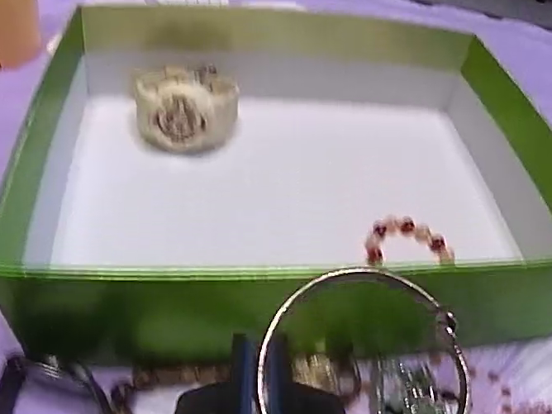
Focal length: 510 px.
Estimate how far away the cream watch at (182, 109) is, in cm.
31.0
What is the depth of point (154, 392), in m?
0.208
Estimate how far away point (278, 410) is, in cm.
9.6
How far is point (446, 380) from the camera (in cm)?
22.6
